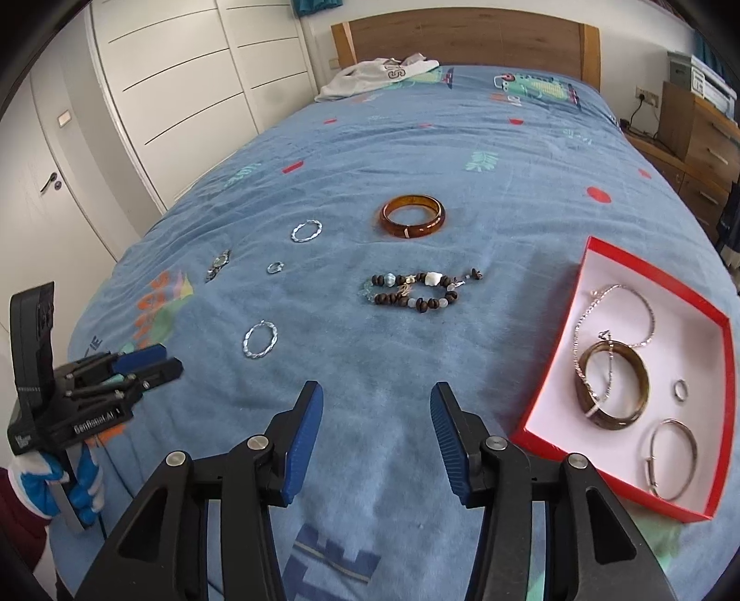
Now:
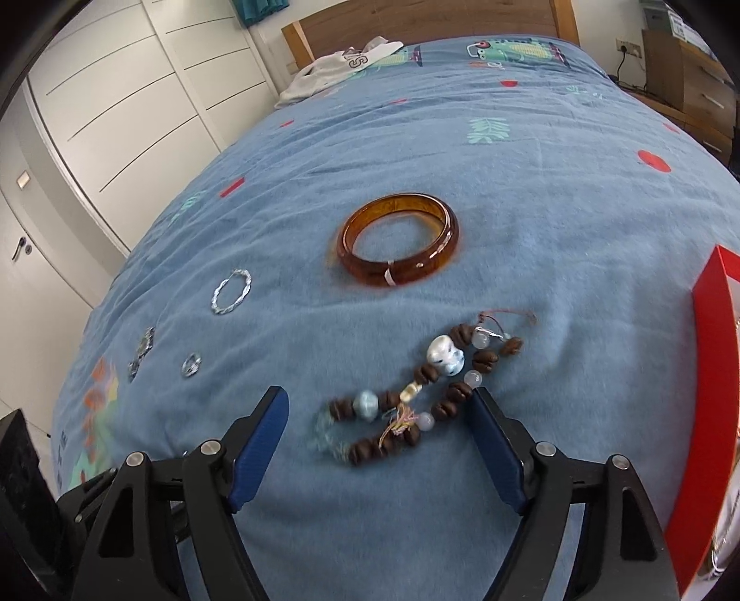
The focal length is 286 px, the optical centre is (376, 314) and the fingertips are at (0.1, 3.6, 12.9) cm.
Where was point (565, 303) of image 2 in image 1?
[490, 254]
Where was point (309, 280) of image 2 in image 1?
[361, 230]
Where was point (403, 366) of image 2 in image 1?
[409, 267]
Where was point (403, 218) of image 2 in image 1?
[416, 208]
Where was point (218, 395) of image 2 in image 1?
[301, 280]
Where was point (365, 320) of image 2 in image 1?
[392, 248]
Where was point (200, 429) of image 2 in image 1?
[284, 297]
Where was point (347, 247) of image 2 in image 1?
[385, 216]
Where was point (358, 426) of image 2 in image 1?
[383, 287]
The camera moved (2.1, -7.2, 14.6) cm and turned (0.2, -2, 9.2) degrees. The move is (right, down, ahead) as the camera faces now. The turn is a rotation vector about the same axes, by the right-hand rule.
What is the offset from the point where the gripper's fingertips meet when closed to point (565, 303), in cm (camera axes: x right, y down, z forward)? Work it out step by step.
In image 1: (490, 254)
Lens distortion: too large to triangulate
Estimated depth ~ 11.3 cm
Right of the camera ~ 8.9 cm
Down from the camera ~ -0.5 cm
From the fingertips = (right, down, depth) - fingertips = (8.9, -0.5, 11.3) - (0.1, 3.6, 12.9) = (8.8, -4.1, -1.6) cm
Between the fingers? no
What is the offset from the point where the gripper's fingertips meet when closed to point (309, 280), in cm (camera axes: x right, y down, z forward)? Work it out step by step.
In image 1: (361, 230)
Lens distortion: small
Corrected for the turn = (361, 230) rotated by (-0.2, 2, -9.2) degrees = (358, 234)
Disparity in x = 358 - 309 = 49 px
Pixels from centre = 358 - 376 = -18 px
Depth = (focal length * move right - pixels from centre * move ahead) / disparity = (286 * 2.1 - (-18) * 14.6) / 49 = (600.6 - (-262.8)) / 49 = 863.4 / 49 = 17.6 cm
Right of the camera ~ -4.3 cm
Down from the camera ~ -2.2 cm
From the fingertips = (right, down, depth) - fingertips = (-4.3, -2.2, 17.6) - (0.1, 3.6, 12.9) = (-4.4, -5.8, 4.7) cm
Between the fingers? no
